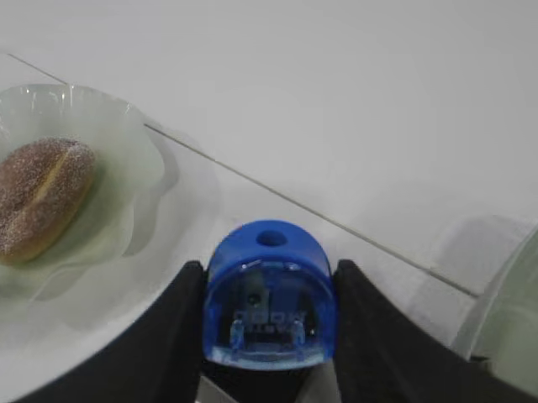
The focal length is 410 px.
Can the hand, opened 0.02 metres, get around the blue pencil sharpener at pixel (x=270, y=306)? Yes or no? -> no
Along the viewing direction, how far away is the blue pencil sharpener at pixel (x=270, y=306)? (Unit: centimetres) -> 10.6 centimetres
